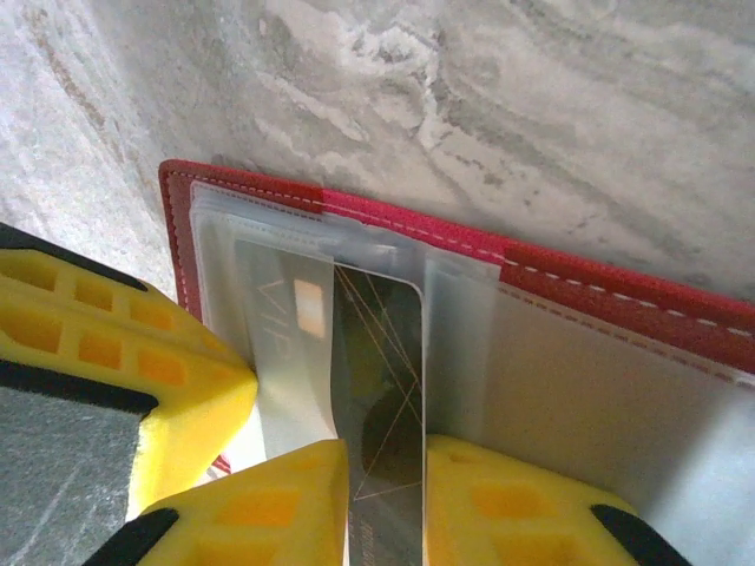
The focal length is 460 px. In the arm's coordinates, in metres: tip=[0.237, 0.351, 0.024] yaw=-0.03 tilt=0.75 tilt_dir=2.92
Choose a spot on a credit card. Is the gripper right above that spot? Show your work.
Credit card: at (378, 342)
Spot straight below the gripper: (384, 457)
Gap right in the picture: about -0.001 m
Gap up in the picture: about 0.025 m
Picture right, in the arm's axes = (cos(yaw), sin(yaw)) = (cos(-0.03), sin(-0.03)) = (1.000, -0.030)
Picture up, in the arm's axes = (-sin(yaw), cos(yaw)) = (0.030, 1.000)
Move = gap right * picture right + gap up * picture up = -0.001 * (1.000, -0.030) + 0.025 * (0.030, 1.000) = (0.000, 0.025) m
Target = tip + move = (0.237, 0.351) + (0.000, 0.025) = (0.237, 0.376) m
Length of the move = sqrt(0.000^2 + 0.025^2) = 0.025 m
Lined up (within 0.02 m)? 0.025 >= 0.02, so no
